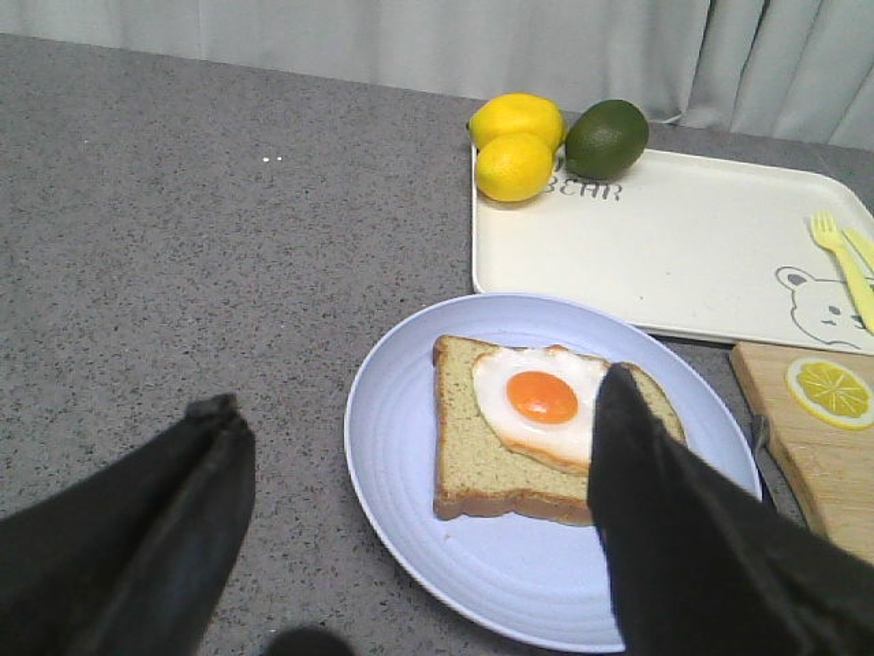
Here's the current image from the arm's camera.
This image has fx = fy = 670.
distance camera the lemon @ (514, 164)
(A) 37 centimetres (B) 55 centimetres
(B)
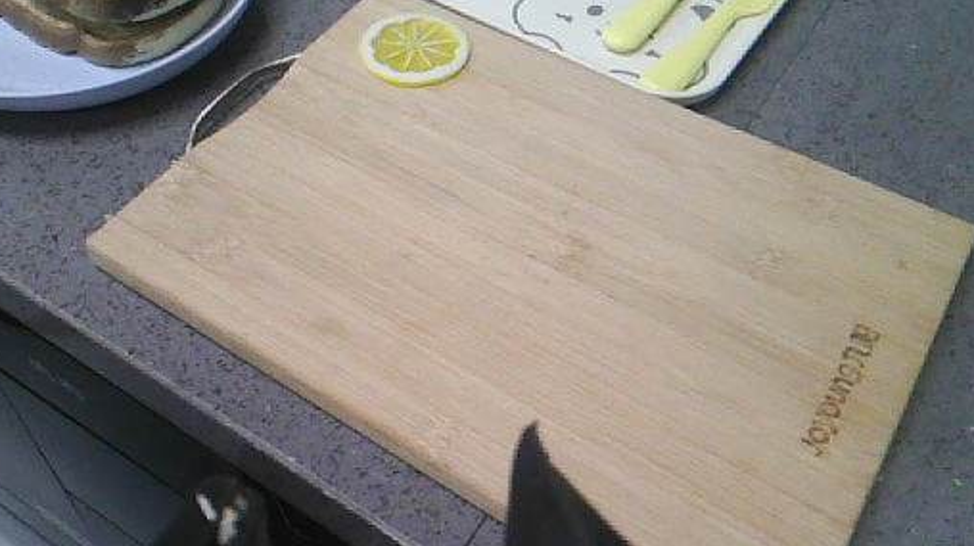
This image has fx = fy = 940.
distance camera the cutting board @ (480, 255)
(A) 138 centimetres (B) 42 centimetres (C) 93 centimetres (D) 63 centimetres
(B)
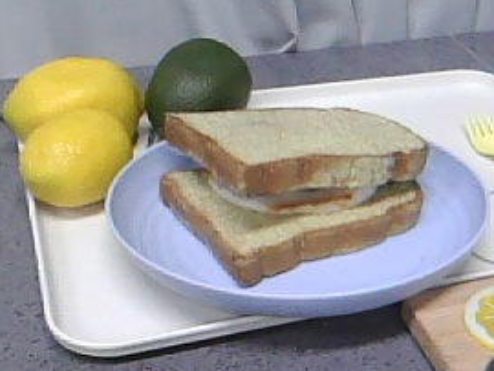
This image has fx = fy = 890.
distance camera the white tray
(A) 246 centimetres (B) 144 centimetres (C) 49 centimetres (D) 84 centimetres
(C)
